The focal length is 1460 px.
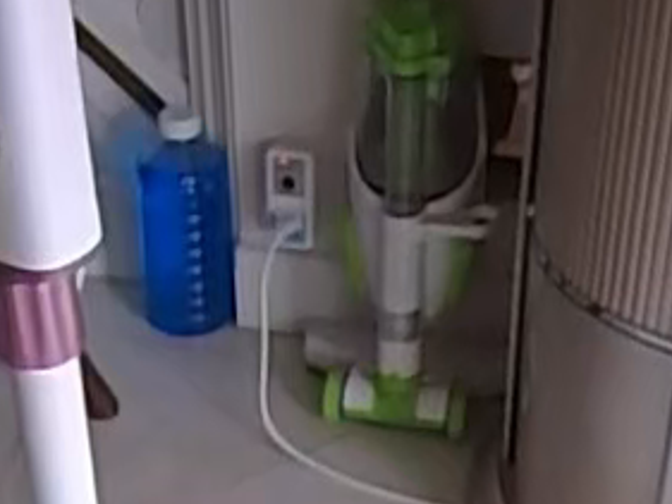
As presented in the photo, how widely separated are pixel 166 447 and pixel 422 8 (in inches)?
19.79

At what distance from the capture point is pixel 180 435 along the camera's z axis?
1406mm

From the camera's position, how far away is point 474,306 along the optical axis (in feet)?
4.334

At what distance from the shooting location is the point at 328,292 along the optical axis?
1.425m

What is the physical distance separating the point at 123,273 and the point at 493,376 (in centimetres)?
41.0

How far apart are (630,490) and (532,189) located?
295mm

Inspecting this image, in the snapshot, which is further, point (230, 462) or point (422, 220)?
point (230, 462)

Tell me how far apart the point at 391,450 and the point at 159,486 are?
0.735ft

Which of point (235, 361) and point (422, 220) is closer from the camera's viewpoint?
point (422, 220)

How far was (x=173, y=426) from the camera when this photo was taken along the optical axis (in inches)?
55.76

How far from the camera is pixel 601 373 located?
47.89 inches

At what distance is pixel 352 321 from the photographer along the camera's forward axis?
1420mm

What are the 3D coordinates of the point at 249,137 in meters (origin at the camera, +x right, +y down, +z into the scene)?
(-0.082, -0.110, 1.419)

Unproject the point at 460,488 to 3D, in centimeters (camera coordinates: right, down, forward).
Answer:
(11.2, 21.3, 130.4)

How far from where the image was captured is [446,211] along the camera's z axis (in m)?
1.243

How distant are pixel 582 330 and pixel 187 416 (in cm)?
41.5

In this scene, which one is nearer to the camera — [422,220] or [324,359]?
[422,220]

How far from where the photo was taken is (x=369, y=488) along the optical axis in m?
1.291

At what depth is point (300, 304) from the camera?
1.423 meters

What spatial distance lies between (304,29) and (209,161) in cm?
15.0

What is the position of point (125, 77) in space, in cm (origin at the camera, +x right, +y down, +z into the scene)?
(-19.9, -16.5, 141.0)
